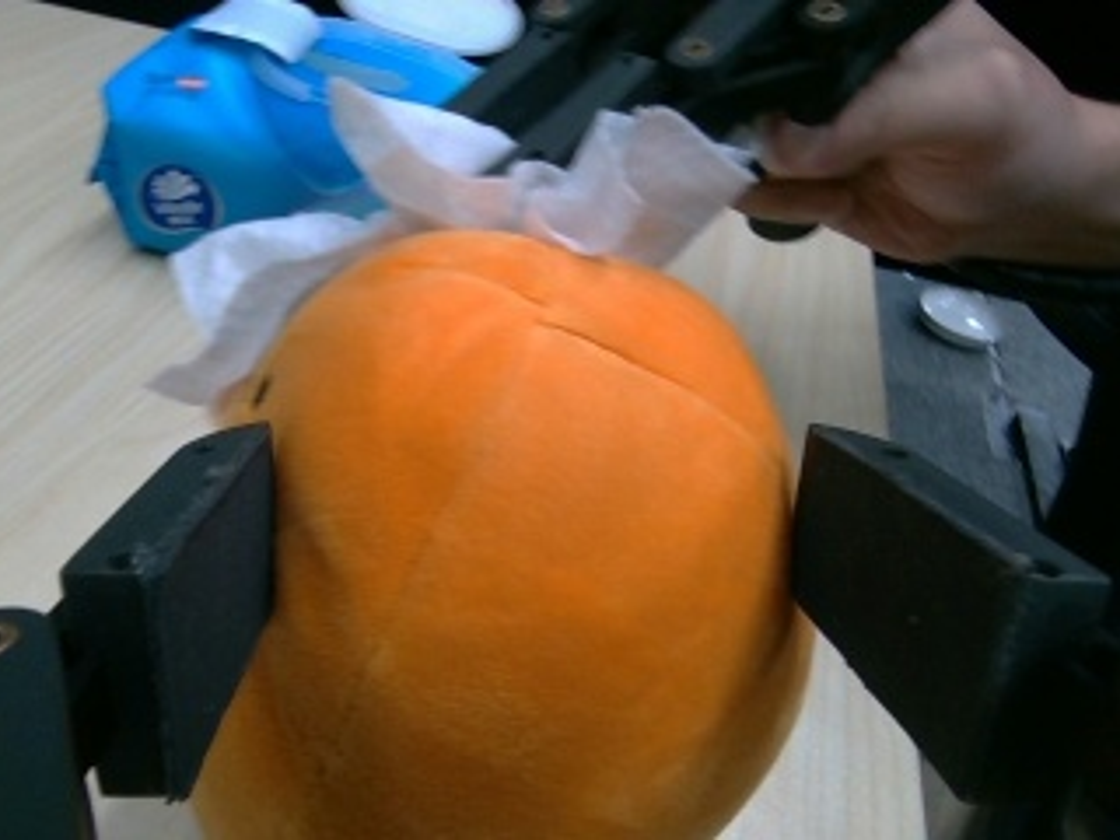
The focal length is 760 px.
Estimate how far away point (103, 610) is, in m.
0.063
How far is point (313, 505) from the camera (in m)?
0.089
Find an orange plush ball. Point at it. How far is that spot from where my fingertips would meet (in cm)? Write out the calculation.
Where the fingertips would meet: at (533, 470), depth ≈ 11.4 cm
Orange plush ball: at (516, 540), depth ≈ 8.3 cm
Forward = object depth - fingertip depth = 8.3 - 11.4 = -3.1 cm
Right of the fingertips ≈ -0.4 cm
Down from the fingertips ≈ 0.6 cm
Straight-line distance = sqrt(forward^2 + right^2 + down^2) = sqrt((-3.1)^2 + (-0.4)^2 + 0.6^2) = 3.2 cm
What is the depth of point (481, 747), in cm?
8.1
